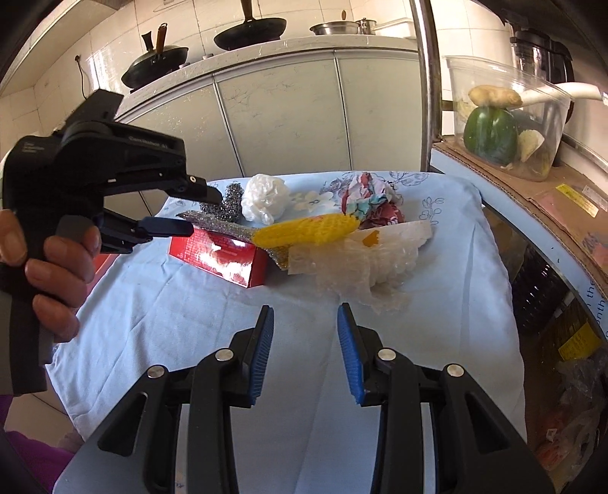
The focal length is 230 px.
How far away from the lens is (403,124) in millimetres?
770

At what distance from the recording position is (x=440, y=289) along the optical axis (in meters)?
0.173

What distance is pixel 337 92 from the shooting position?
0.653 meters

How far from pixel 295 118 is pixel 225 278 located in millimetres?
665

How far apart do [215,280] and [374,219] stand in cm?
17.6

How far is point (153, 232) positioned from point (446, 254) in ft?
0.895

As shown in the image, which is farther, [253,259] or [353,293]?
[253,259]

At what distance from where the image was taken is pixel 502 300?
0.457 ft

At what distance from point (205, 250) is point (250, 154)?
0.610 meters

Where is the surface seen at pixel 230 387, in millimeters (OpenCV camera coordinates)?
(-24, 44, 63)

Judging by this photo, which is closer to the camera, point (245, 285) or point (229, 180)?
point (245, 285)

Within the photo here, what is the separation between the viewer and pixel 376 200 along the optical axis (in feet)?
0.694

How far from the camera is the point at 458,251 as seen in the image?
19.3 centimetres

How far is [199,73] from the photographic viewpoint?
1.641ft

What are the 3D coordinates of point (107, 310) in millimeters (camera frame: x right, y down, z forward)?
(-263, 79, 221)

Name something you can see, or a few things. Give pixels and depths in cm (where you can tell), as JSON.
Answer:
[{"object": "cardboard-covered shelf", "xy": [532, 193]}, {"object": "light-blue floral cloth", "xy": [456, 266], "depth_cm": 18.3}, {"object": "white countertop", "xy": [265, 47]}, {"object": "steel pole", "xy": [427, 87], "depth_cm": 28.3}]

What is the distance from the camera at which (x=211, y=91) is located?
0.562 metres

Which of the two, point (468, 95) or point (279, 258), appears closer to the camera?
point (279, 258)
